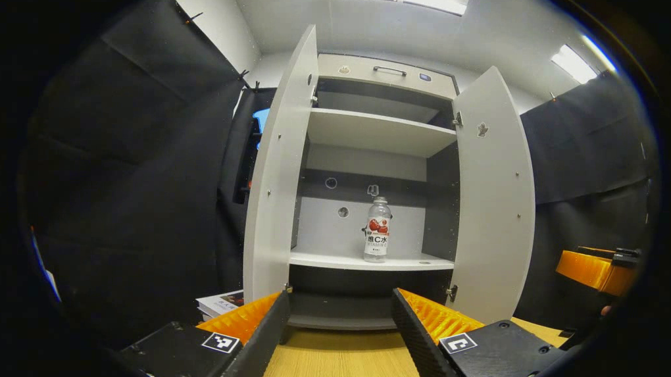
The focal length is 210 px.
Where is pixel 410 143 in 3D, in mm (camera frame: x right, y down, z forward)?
(251, -177, 674)

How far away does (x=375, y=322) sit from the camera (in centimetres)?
48.0

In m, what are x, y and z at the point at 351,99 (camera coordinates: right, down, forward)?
(0.052, -0.356, 0.684)

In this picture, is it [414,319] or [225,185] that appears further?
[225,185]

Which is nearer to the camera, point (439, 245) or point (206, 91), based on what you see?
point (439, 245)

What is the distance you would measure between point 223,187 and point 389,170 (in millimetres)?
834

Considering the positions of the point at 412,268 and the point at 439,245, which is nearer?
the point at 412,268

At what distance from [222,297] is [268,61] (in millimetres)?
2069

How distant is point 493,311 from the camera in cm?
27.8

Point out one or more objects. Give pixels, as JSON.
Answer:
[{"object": "wooden table", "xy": [330, 374]}]

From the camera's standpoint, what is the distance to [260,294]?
240 mm

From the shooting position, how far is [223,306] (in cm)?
51.9

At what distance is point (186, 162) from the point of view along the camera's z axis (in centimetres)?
76.5

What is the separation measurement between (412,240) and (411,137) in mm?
439

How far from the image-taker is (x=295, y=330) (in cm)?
57.7

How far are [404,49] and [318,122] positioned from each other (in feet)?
5.473

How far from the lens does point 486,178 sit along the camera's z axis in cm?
41.2

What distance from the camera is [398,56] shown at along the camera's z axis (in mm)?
1535
